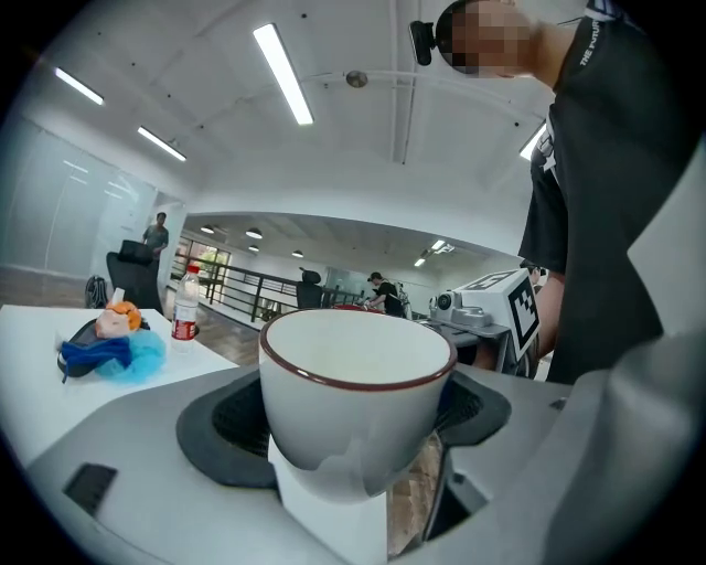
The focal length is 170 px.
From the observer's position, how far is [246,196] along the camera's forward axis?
2922 millimetres

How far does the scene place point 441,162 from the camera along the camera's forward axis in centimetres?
231.1

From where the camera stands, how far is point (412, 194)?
2.46 meters

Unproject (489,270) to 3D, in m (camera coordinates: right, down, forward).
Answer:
(3.238, -0.259, 3.357)

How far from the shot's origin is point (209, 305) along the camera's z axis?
9.407 ft

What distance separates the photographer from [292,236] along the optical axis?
4.57 metres

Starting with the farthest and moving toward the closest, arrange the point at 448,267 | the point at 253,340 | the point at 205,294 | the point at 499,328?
the point at 448,267, the point at 205,294, the point at 253,340, the point at 499,328

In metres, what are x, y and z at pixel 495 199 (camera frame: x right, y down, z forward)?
(2.519, -1.474, 2.252)

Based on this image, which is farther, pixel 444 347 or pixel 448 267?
pixel 448 267

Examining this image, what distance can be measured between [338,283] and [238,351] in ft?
11.10

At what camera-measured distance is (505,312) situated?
0.11 m

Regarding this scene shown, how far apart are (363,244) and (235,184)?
12.054 ft

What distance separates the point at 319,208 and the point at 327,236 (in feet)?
7.23

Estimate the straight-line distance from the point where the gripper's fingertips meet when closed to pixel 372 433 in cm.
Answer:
6.4

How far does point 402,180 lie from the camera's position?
2502mm

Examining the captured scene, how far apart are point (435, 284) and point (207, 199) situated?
6.71 m

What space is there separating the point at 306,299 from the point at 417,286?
3970mm

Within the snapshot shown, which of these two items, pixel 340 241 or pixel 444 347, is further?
pixel 340 241

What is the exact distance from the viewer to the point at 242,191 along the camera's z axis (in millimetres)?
2949

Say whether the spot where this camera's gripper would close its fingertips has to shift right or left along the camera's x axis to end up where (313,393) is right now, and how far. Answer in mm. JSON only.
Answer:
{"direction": "left", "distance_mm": 20}

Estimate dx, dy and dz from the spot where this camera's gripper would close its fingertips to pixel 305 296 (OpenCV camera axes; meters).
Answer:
(-0.517, 0.098, 1.560)

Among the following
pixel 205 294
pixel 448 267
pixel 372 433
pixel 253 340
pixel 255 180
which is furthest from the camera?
pixel 448 267

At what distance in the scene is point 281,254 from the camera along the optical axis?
461.8cm

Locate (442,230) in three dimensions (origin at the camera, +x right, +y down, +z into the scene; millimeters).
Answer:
(1379, -806, 2356)

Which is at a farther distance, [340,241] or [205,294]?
[340,241]

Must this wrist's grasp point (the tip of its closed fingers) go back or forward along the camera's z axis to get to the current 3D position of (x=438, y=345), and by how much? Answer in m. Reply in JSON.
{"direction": "back", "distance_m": 0.043}

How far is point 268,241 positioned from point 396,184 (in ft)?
13.03
